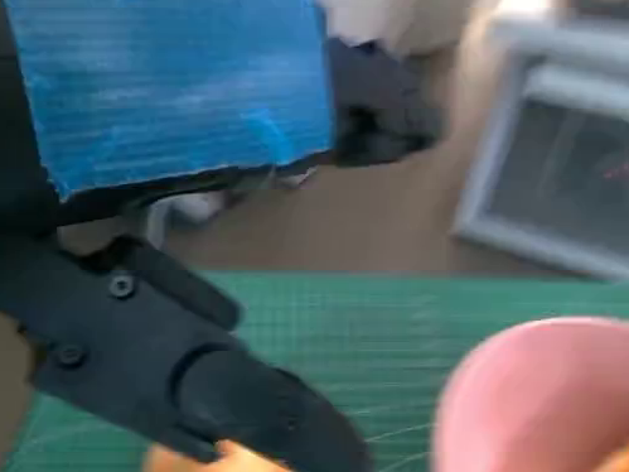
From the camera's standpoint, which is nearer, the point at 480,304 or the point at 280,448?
the point at 280,448

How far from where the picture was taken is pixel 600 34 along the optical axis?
841 millimetres

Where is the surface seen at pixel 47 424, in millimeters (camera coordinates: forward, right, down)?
(296, -159, 112)

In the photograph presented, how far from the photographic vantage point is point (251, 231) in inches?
57.56

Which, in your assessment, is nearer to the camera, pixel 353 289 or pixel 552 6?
pixel 353 289

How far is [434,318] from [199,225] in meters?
1.17

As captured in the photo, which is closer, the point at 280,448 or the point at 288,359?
the point at 280,448

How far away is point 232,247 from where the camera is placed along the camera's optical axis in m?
1.40

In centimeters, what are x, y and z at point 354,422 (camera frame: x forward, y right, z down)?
(31.1, 2.6, 11.7)

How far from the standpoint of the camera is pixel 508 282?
420 mm

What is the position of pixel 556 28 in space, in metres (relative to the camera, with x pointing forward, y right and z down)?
(0.863, 0.432, -0.370)

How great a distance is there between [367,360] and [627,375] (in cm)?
15.9

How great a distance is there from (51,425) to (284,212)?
1262 millimetres

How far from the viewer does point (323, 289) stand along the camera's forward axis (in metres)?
0.40

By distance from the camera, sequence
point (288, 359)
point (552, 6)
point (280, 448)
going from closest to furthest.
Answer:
point (280, 448) → point (288, 359) → point (552, 6)

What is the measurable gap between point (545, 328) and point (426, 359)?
11.3 centimetres

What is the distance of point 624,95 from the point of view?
91.5 cm

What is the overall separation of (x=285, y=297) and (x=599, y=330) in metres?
0.22

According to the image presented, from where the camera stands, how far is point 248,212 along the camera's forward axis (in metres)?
1.53

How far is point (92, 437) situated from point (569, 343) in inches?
10.81

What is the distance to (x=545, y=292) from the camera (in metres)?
0.41

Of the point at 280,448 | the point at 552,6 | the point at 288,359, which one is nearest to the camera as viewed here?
the point at 280,448

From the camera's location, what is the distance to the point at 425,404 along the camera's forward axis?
0.33 metres
